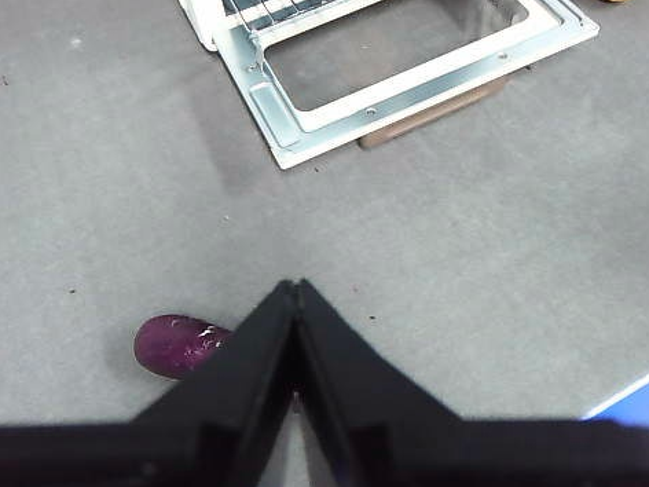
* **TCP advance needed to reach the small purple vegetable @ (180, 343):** 9.8 in
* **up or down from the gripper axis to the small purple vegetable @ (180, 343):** Down
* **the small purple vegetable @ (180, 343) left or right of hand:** Left
